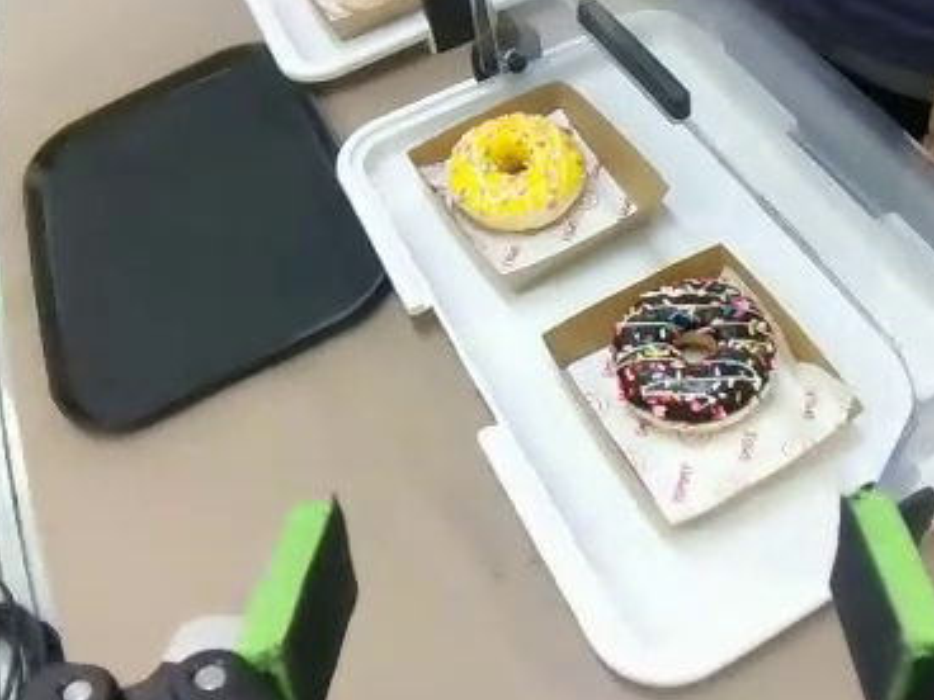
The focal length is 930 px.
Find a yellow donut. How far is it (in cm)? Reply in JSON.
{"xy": [519, 163], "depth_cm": 63.7}
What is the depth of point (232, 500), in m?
0.54
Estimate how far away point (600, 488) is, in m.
0.49
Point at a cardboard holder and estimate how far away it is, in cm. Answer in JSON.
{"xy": [620, 158], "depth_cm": 62.0}
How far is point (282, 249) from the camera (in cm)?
66.2
